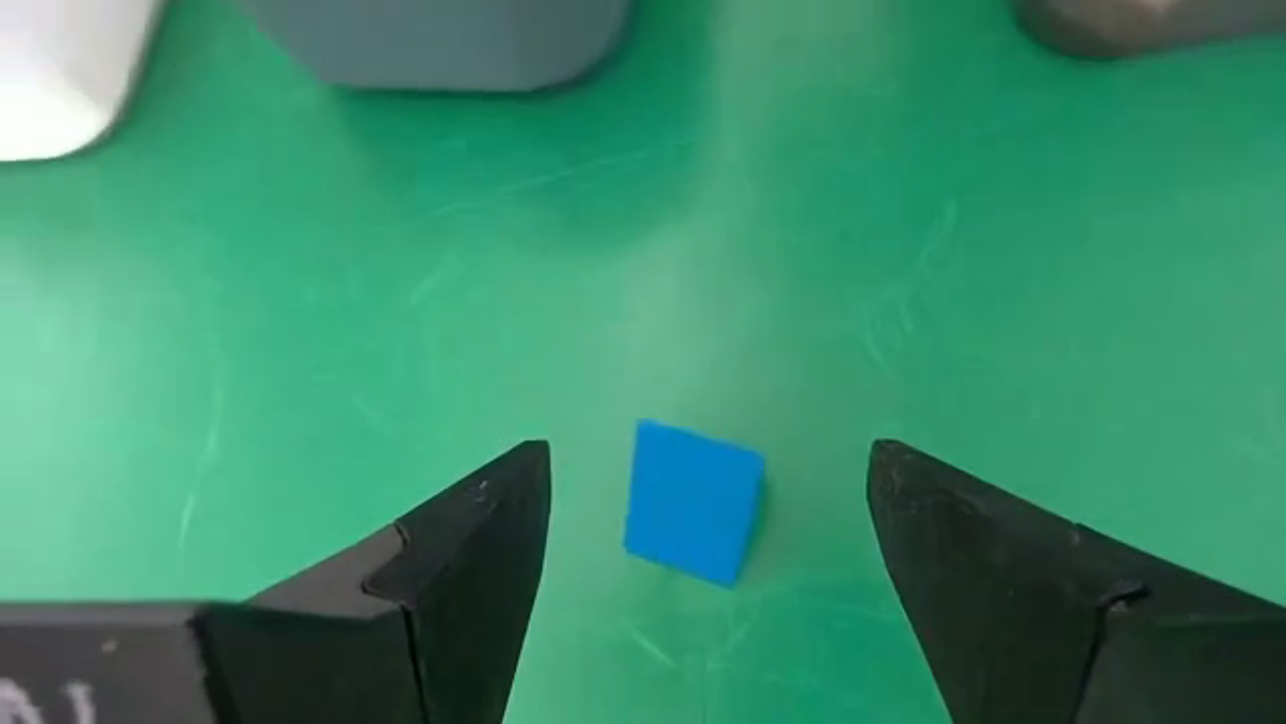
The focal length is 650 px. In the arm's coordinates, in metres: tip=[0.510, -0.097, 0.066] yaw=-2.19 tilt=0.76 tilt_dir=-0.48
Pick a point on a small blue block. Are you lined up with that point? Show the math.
Small blue block: at (692, 503)
Where the gripper would land if lowered vertically: (718, 527)
Gap right in the picture ≈ -0.006 m
Gap up in the picture ≈ 0.005 m
Picture right, in the arm's axes = (cos(yaw), sin(yaw)) = (cos(-2.19), sin(-2.19)) = (-0.580, -0.814)
Picture up, in the arm's axes = (-sin(yaw), cos(yaw)) = (0.814, -0.580)
Move = gap right · picture right + gap up · picture up = -0.006 · (-0.580, -0.814) + 0.005 · (0.814, -0.580) = (0.008, 0.002) m
Target = tip + move = (0.510, -0.097) + (0.008, 0.002) = (0.518, -0.095) m
Distance to move = √(0.008² + 0.002²) = 0.008 m
Lined up (within 0.02 m)? 0.008 < 0.02, so yes
